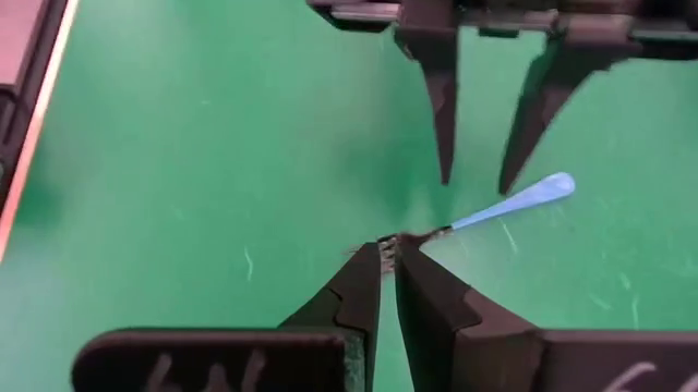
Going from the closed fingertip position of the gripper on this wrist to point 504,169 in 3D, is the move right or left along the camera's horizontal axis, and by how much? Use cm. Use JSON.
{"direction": "right", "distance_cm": 6.5}

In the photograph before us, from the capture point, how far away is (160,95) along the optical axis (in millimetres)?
281

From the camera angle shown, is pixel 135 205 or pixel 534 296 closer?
pixel 534 296

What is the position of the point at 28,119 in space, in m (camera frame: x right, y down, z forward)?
(-0.259, -0.062, 0.277)

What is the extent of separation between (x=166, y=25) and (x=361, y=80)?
0.181 metres

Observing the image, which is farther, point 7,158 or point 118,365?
point 7,158

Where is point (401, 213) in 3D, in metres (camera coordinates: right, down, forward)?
(0.032, 0.011, 0.244)

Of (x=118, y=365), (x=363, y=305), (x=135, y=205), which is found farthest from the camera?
(x=135, y=205)

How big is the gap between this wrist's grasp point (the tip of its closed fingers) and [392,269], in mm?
126

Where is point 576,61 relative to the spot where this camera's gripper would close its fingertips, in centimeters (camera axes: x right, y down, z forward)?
(8.1, -7.5, 3.5)

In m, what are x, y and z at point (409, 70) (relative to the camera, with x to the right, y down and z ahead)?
(0.044, -0.103, 0.286)

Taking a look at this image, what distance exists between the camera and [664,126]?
26.5cm

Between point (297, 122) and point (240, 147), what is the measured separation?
4.6cm

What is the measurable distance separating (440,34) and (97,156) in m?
0.259

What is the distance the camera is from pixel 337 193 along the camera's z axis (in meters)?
0.250

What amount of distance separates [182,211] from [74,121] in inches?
4.92

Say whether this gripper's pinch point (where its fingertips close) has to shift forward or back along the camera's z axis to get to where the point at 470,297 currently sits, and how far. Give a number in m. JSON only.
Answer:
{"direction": "back", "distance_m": 0.040}

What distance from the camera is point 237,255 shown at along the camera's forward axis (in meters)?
0.236

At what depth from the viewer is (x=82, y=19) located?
31.2cm

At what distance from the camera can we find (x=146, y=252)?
0.780 ft

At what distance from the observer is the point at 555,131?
10.45 inches

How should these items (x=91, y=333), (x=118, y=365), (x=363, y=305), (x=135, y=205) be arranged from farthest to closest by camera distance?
(x=135, y=205) > (x=91, y=333) > (x=363, y=305) > (x=118, y=365)

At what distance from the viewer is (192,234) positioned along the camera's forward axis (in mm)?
242

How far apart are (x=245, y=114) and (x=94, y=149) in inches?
4.62

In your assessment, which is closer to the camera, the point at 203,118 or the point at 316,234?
the point at 316,234

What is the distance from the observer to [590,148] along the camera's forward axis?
0.260m

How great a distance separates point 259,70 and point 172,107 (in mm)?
74
